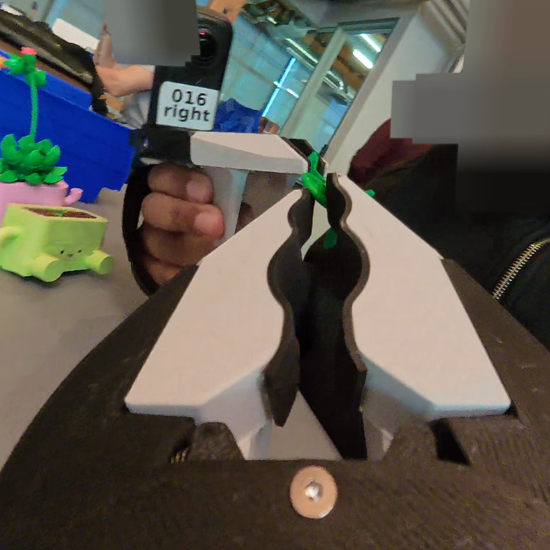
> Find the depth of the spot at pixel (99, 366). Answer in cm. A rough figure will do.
about 8 cm
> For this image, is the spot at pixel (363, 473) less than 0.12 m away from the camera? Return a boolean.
true
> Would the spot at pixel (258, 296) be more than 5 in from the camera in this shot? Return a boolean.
false
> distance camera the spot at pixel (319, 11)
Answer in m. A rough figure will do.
about 4.01 m
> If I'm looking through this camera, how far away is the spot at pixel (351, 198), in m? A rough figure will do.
about 0.12 m
